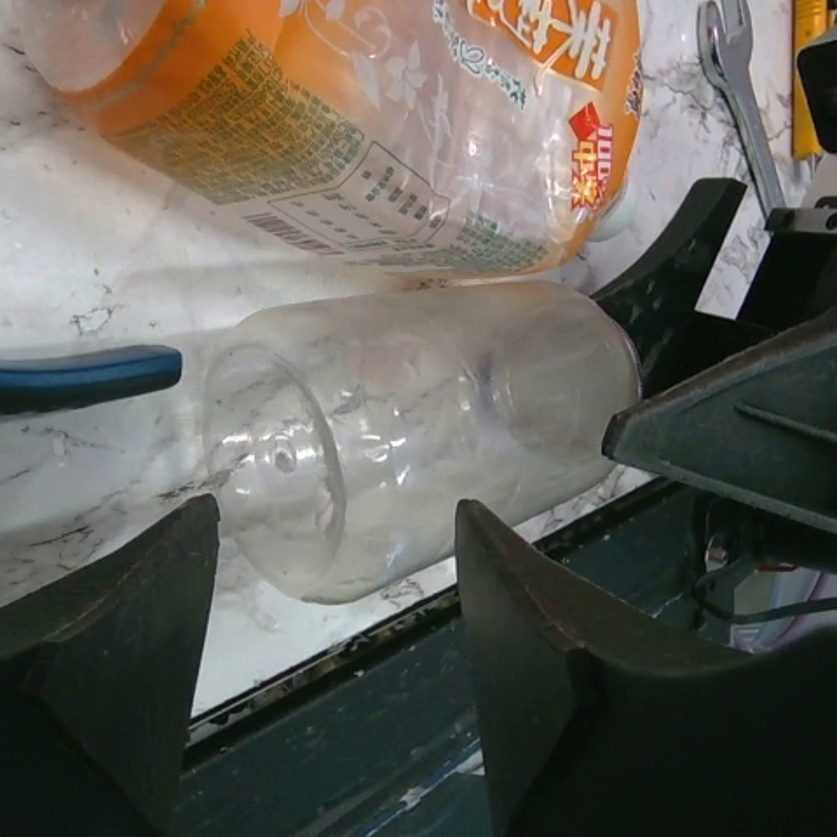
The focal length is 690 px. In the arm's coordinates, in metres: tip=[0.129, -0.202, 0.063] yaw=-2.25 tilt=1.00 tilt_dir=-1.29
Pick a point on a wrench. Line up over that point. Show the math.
Wrench: at (722, 34)
Where the gripper would land: (335, 513)
Offset right in the picture ≈ 0.289 m
Offset up in the picture ≈ 0.195 m
Picture right, in the arm's axes = (cos(yaw), sin(yaw)) = (cos(-2.25), sin(-2.25)) = (-0.628, -0.778)
Picture up, in the arm's axes = (-sin(yaw), cos(yaw)) = (0.778, -0.628)
Move = offset right × picture right + offset up × picture up = 0.289 × (-0.628, -0.778) + 0.195 × (0.778, -0.628) = (-0.030, -0.347) m
Goal = tip + move = (0.129, -0.202) + (-0.030, -0.347) = (0.099, -0.549) m
Length of the move = √((-0.030)² + (-0.347)²) = 0.348 m
Lined up before moving (within 0.02 m)? 0.348 ≥ 0.02, so no
